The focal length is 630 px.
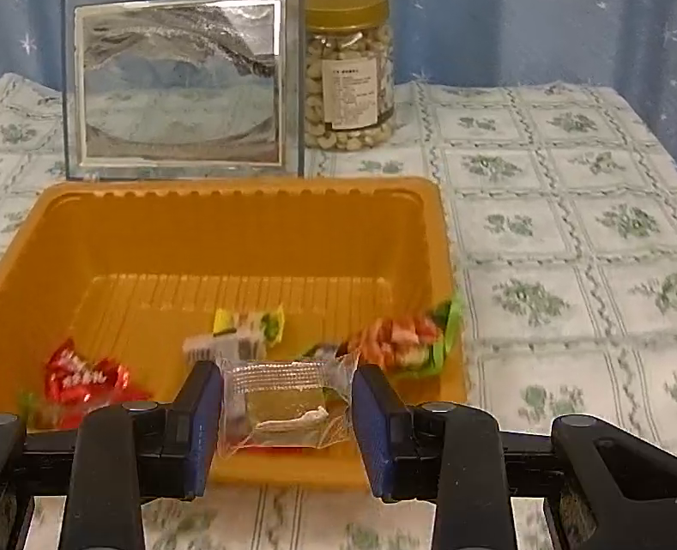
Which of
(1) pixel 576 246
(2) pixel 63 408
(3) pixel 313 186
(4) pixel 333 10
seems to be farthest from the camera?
(4) pixel 333 10

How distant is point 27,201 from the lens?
1.740 feet

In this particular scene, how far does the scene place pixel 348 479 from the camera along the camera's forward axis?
0.260 m

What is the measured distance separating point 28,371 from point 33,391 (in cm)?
1.3

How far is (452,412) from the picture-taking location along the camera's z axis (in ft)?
0.325

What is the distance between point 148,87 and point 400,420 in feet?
1.560

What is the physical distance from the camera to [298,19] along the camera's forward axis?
0.479 m

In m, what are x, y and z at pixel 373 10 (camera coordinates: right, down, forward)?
(0.033, -0.227, 0.522)

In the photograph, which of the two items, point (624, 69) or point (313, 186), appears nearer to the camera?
point (313, 186)

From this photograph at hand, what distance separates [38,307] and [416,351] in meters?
0.242

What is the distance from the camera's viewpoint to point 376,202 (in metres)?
0.408

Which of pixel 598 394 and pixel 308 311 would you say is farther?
pixel 308 311

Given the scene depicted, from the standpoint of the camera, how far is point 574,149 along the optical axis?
1.868 ft

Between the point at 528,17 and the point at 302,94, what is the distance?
340mm

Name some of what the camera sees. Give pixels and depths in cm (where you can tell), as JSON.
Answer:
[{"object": "clear-wrapped brown square snack", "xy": [288, 400]}, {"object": "orange plastic tray", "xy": [241, 197], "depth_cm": 41.1}, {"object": "small red candy", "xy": [83, 378], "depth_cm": 35.0}, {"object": "yellow candy", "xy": [246, 323], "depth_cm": 39.4}]

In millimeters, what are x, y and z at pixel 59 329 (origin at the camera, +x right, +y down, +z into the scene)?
(-184, 39, 398)

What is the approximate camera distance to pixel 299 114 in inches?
19.87

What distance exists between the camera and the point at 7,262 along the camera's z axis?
0.363 m
